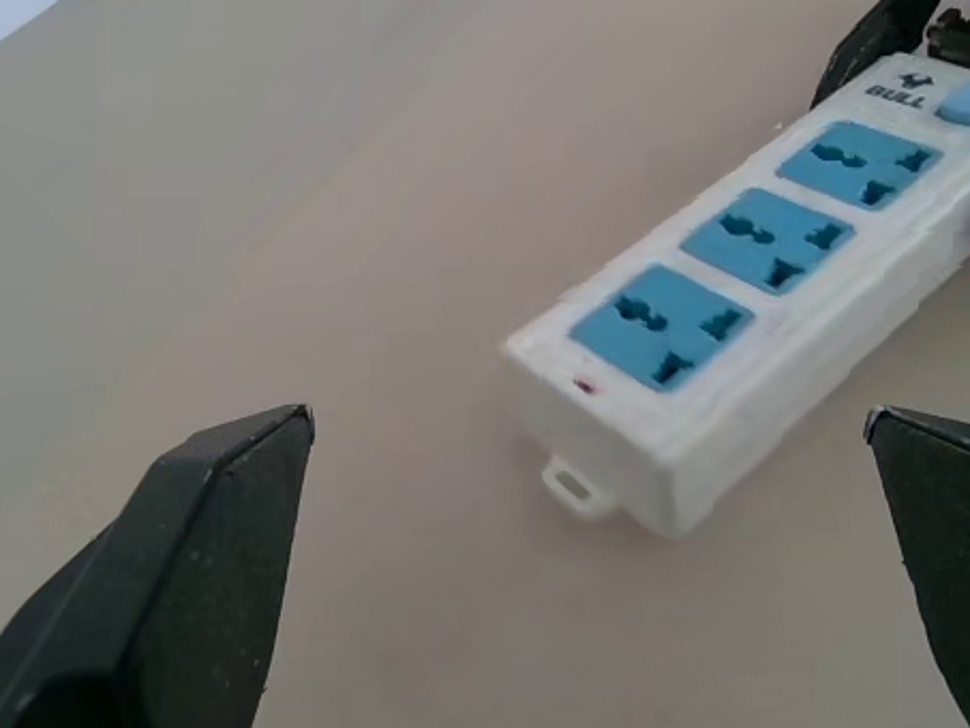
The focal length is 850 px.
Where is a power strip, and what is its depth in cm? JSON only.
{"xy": [671, 369], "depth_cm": 21.6}
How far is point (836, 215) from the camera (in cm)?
23.4
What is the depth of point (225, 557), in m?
0.073
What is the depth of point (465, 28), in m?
0.458
